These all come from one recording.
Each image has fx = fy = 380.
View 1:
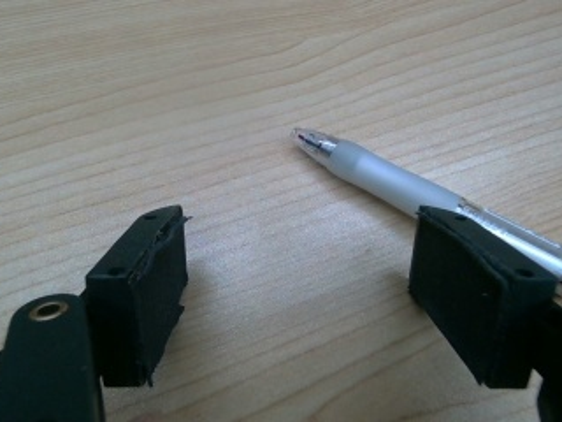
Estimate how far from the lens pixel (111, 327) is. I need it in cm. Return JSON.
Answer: {"answer_cm": 6.6}
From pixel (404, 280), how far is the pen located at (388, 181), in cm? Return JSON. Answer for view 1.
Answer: {"answer_cm": 2.9}
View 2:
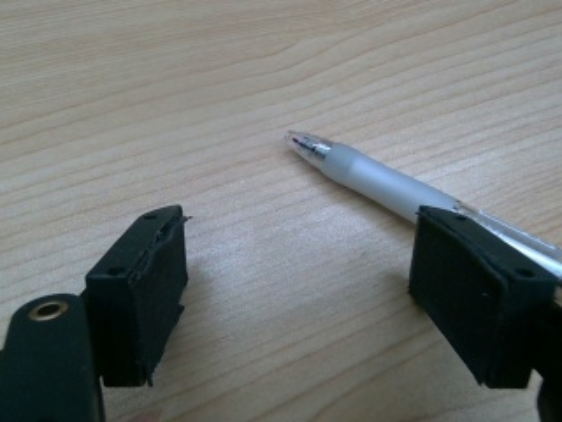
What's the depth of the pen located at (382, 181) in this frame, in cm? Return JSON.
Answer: {"answer_cm": 11.5}
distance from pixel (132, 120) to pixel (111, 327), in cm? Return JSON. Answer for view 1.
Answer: {"answer_cm": 9.0}
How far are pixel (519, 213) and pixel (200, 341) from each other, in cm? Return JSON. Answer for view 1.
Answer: {"answer_cm": 10.3}
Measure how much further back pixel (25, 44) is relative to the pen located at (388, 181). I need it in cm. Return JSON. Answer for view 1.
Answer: {"answer_cm": 3.8}
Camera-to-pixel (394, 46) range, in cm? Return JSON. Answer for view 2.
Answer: {"answer_cm": 16.0}
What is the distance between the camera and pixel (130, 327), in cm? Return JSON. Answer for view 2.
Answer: {"answer_cm": 6.6}
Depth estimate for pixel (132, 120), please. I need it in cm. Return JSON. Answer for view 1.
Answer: {"answer_cm": 13.5}
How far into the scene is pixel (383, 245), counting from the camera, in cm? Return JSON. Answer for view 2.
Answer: {"answer_cm": 11.5}
